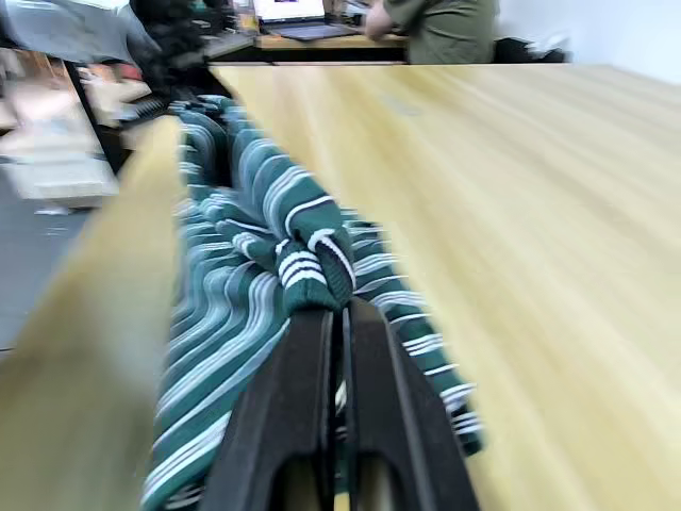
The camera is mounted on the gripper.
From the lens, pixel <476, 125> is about 494 millimetres away.
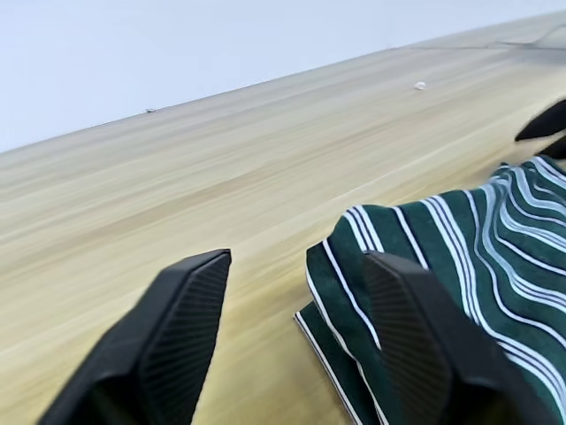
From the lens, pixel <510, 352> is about 131 millimetres away.
